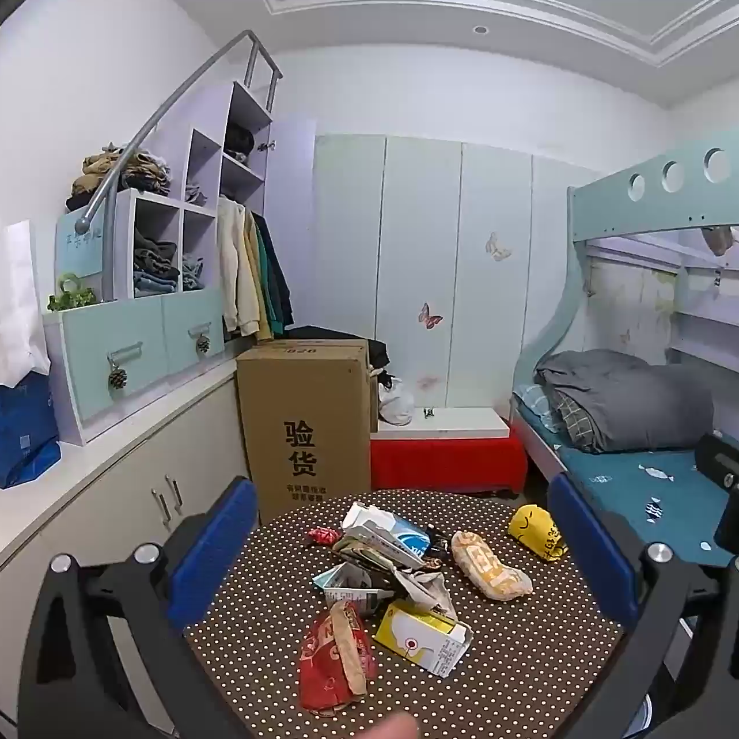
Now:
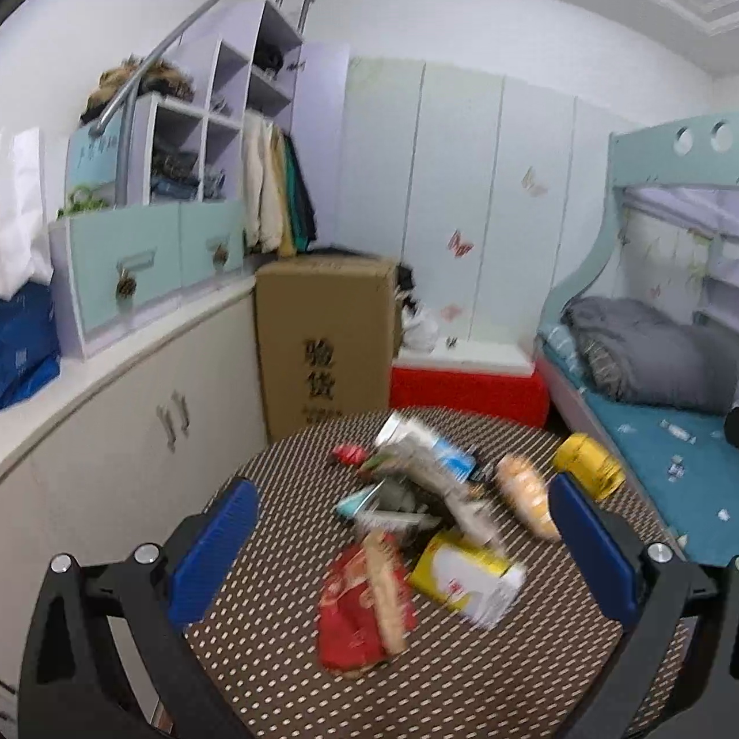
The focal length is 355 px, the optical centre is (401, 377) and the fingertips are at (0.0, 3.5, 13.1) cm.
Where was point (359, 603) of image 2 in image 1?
[330, 656]
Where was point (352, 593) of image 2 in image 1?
[324, 650]
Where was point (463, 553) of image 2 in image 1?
[415, 617]
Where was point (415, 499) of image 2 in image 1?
[371, 576]
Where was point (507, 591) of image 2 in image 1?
[453, 647]
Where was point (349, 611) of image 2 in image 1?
[322, 664]
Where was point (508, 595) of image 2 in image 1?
[454, 649]
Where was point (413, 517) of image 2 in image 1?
[371, 590]
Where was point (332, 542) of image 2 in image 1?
[310, 609]
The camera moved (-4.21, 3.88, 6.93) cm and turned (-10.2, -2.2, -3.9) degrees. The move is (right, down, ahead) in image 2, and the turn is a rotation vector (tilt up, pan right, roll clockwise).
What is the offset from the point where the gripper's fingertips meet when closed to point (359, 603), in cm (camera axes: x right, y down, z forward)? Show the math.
In image 1: (330, 656)
Lens distortion: too large to triangulate
Depth by eye ~ 23.3 cm
Right of the camera ~ -3.2 cm
Down from the camera ~ 17.5 cm
Offset = (right, down, depth) - fingertips = (-3.2, 17.5, 23.3) - (0.0, 3.5, 13.1) = (-3.2, 14.0, 10.2) cm
Would closing now pinch that exact spot? no
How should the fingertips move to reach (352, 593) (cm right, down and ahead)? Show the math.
In image 1: (324, 650)
Lens distortion: too large to triangulate
Depth by eye ~ 24.2 cm
Right of the camera ~ -3.9 cm
Down from the camera ~ 17.2 cm
Offset = (right, down, depth) - fingertips = (-3.9, 17.2, 24.2) - (0.0, 3.5, 13.1) = (-3.9, 13.7, 11.1) cm
Would closing now pinch that exact spot? no
